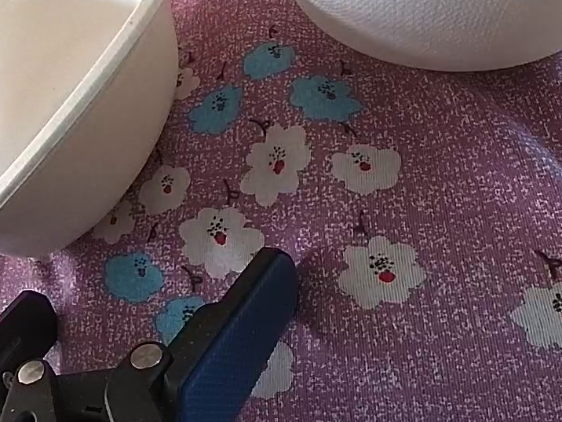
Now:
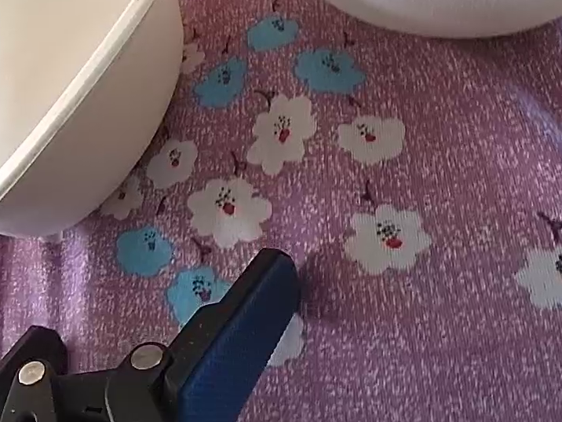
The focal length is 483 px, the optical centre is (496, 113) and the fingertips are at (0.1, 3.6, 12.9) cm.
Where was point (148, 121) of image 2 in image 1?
[142, 144]
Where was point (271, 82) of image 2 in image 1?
[267, 112]
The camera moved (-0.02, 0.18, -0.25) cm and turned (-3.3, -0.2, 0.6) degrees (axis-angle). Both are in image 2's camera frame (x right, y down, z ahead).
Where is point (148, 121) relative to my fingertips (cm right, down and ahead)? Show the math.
Same point in image 1: (142, 144)
Lens distortion: too large to triangulate
Depth by eye ~ 12.0 cm
Right of the camera ~ -10.7 cm
Down from the camera ~ 0.2 cm
Offset = (right, down, depth) - fingertips = (-10.7, 0.2, 12.0) - (0.1, 3.6, 12.9) = (-10.8, -3.4, -0.9) cm
Is that point where the fingertips would close? no
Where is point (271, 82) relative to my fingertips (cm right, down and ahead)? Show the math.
Same point in image 1: (267, 112)
Lens distortion: too large to triangulate
Depth by eye ~ 14.5 cm
Right of the camera ~ -7.3 cm
Down from the camera ~ -1.0 cm
Offset = (right, down, depth) - fingertips = (-7.3, -1.0, 14.5) - (0.1, 3.6, 12.9) = (-7.4, -4.6, 1.6) cm
Is that point where the fingertips would close? no
